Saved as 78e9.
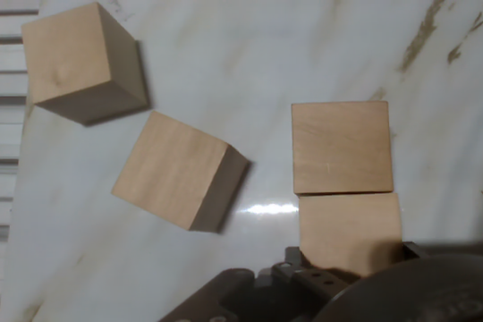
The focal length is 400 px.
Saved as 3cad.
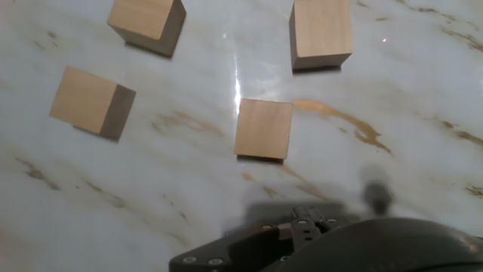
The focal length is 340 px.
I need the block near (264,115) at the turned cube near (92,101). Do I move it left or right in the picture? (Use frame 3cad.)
Left

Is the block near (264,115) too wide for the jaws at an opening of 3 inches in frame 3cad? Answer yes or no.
No

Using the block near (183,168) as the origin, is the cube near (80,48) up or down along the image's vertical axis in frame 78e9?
Up

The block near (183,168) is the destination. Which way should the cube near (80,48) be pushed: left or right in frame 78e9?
Right

